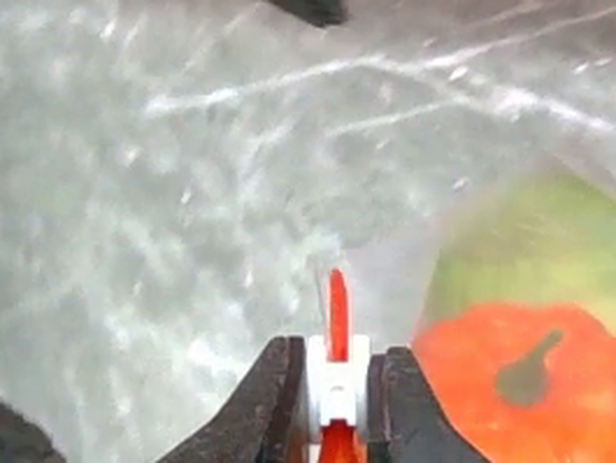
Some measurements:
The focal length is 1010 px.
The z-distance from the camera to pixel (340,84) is 443 mm.
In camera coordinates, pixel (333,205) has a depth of 431 mm.
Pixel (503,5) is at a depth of 432 mm.
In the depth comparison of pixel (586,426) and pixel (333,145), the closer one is pixel (586,426).
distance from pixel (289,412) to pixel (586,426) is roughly 132 mm
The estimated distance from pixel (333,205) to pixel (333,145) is 27 mm.
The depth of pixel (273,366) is 136 mm.
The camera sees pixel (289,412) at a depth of 121 mm.
